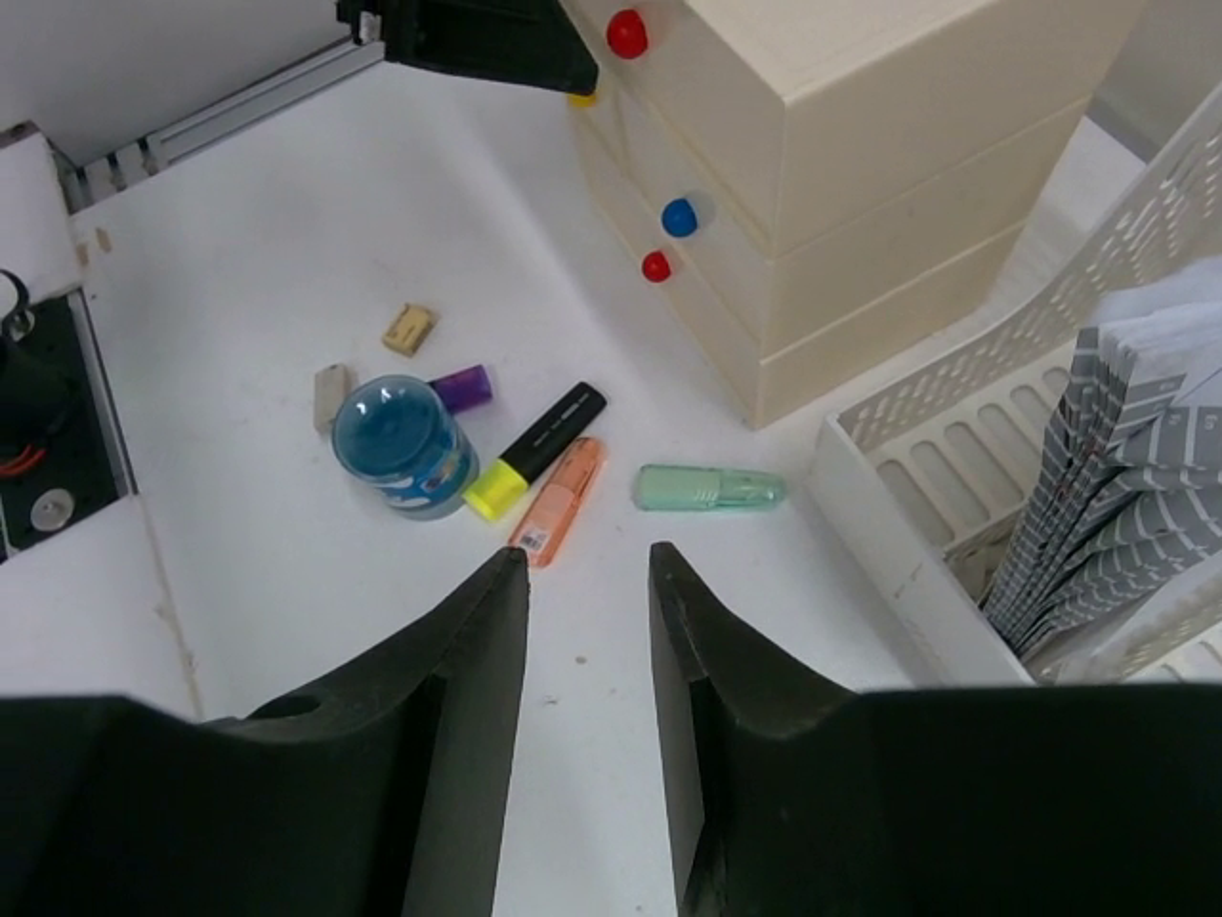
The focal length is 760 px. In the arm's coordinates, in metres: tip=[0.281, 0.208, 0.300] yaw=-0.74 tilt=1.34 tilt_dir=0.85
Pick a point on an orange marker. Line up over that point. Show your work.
Orange marker: at (541, 533)
Spot straight below the gripper: (658, 738)
Error right in the picture ~ -0.062 m
Error up in the picture ~ 0.111 m
Picture right, in the arm's axes = (cos(yaw), sin(yaw)) = (cos(-0.74), sin(-0.74)) = (0.738, -0.674)
Picture up, in the arm's axes = (-sin(yaw), cos(yaw)) = (0.674, 0.738)
Move = error right * picture right + error up * picture up = -0.062 * (0.738, -0.674) + 0.111 * (0.674, 0.738) = (0.029, 0.124) m
Target = tip + move = (0.281, 0.208) + (0.029, 0.124) = (0.310, 0.332) m
Distance to move = sqrt(0.029**2 + 0.124**2) = 0.127 m
Lined up before moving (within 0.02 m)? 0.127 >= 0.02, so no
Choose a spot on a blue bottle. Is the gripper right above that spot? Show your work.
Blue bottle: at (396, 438)
Spot straight below the gripper: (658, 738)
Error right in the picture ~ -0.131 m
Error up in the picture ~ 0.145 m
Picture right, in the arm's axes = (cos(yaw), sin(yaw)) = (cos(-0.74), sin(-0.74)) = (0.738, -0.674)
Picture up, in the arm's axes = (-sin(yaw), cos(yaw)) = (0.674, 0.738)
Move = error right * picture right + error up * picture up = -0.131 * (0.738, -0.674) + 0.145 * (0.674, 0.738) = (0.001, 0.195) m
Target = tip + move = (0.281, 0.208) + (0.001, 0.195) = (0.282, 0.403) m
Distance to move = sqrt(0.001**2 + 0.195**2) = 0.195 m
Lined up (within 0.02 m)? 0.195 >= 0.02, so no
